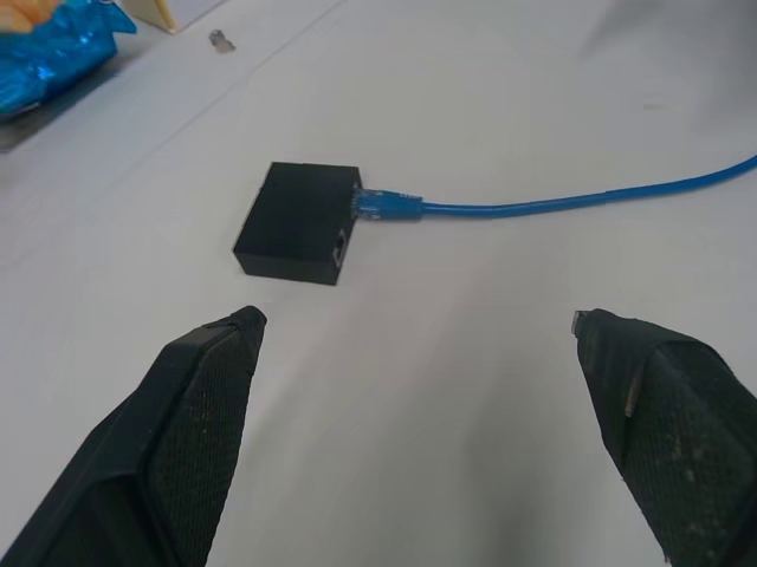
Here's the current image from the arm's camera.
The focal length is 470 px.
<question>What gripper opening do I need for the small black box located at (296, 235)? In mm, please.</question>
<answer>47</answer>
